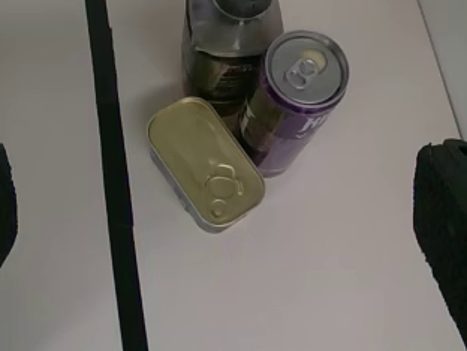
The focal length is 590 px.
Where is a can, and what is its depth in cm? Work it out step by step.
Position in the image: (304, 69)
Opposite edges: (259, 78), (321, 125)
Span in the image = sqrt((321 - 259)^2 + (125 - 78)^2) = 78 px
Actual span ≈ 5.2 cm
Distance from the camera = focal length * actual span / span in the image = 590 * 5.2 / 78 = 39.3 cm
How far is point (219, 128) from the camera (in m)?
0.452
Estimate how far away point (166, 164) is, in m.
0.438
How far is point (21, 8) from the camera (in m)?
0.515
